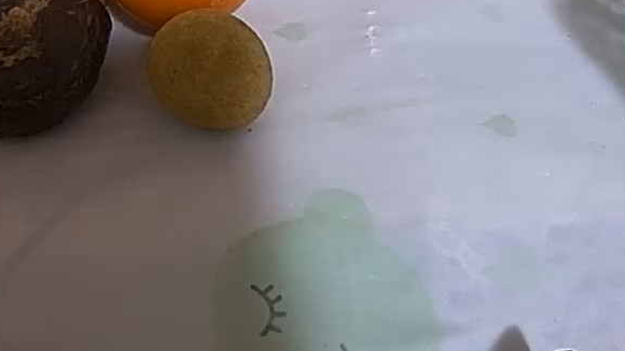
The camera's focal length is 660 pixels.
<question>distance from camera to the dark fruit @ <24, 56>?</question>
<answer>Approx. 0.138 meters</answer>
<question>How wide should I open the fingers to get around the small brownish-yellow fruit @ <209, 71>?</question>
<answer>Approx. 0.027 meters</answer>
